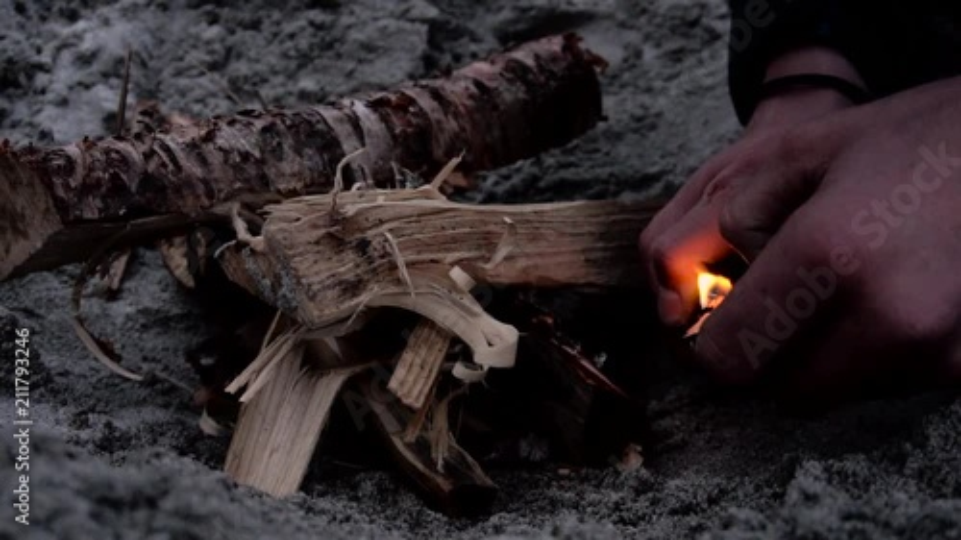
The spot at (x=343, y=245) is it farther from camera than the spot at (x=892, y=39)?
Answer:
No.
Estimate the distance between the camera and the black wristband near (x=813, y=83).
Answer:
89.4 cm.
The black wristband near (x=813, y=83) is how far from the split wood piece near (x=425, y=254)?
Answer:
25.1 cm.
Camera-to-split wood piece near (x=425, y=254) range?
Answer:
82.5 cm.
is the spot at (x=296, y=302) further away than 130 cm from cam
Answer:
No.
67 cm: is the spot at (x=25, y=258) farther than that from the camera?
Answer:
Yes.
Can you measure the spot at (x=25, y=258) to the spot at (x=892, y=39)?
Answer:
53.0 cm.
How far is the spot at (x=343, y=245) away from the spot at (x=296, y=302)?
Answer:
4.1 cm.
